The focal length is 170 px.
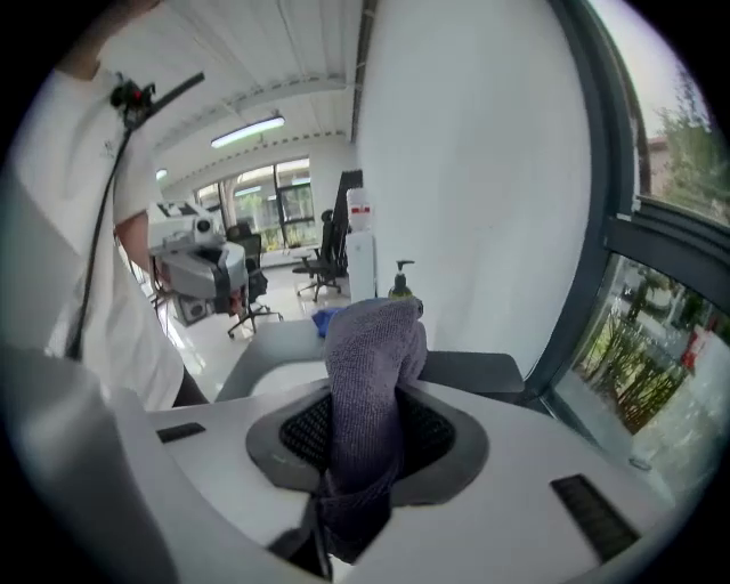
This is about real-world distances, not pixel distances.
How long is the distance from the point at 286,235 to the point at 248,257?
2672 millimetres

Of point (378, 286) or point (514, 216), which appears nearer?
point (514, 216)

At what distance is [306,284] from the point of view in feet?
9.55

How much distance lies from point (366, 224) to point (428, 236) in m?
1.33

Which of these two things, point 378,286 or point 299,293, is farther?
point 299,293

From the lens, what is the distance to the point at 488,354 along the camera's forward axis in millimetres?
129

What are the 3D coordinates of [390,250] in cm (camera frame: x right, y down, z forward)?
(15.3, -29.4, 111.7)

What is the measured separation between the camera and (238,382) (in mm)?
312

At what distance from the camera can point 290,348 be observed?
0.42m

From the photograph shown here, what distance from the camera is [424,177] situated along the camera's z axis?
51.0 centimetres

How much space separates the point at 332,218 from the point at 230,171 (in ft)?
11.10

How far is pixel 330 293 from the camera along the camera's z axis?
2527 millimetres

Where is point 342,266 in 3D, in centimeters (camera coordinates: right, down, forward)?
(-34.2, -39.0, 234.0)

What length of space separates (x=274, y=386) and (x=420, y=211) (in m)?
0.70

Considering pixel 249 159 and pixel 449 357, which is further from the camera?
pixel 249 159

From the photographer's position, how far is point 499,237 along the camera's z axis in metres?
0.26

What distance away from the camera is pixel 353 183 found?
233.4 centimetres
